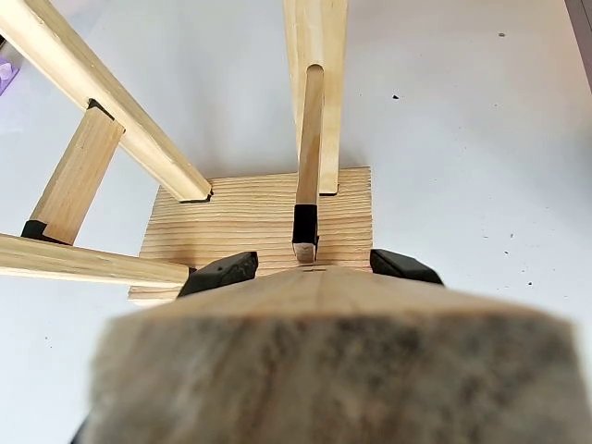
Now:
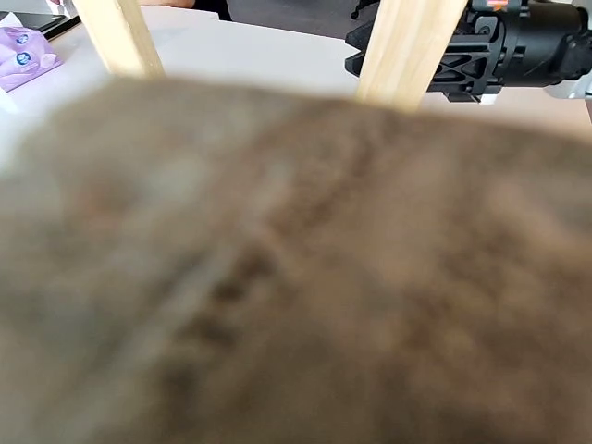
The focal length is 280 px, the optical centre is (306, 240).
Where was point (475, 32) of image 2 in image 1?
out of view
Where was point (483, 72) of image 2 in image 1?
out of view
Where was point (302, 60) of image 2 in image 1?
out of view
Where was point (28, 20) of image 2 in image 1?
out of view
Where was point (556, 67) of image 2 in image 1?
out of view
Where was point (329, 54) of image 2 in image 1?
out of view
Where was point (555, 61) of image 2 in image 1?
out of view
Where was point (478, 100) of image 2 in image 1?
out of view
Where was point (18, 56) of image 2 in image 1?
out of view
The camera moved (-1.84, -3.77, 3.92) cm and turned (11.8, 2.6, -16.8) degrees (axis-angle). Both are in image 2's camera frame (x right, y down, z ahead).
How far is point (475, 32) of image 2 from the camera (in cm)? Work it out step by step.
In image 1: out of view, so can't triangulate
Estimated depth ~ 16.2 cm
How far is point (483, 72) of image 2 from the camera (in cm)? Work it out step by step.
In image 1: out of view, so can't triangulate
Estimated depth ~ 17.3 cm
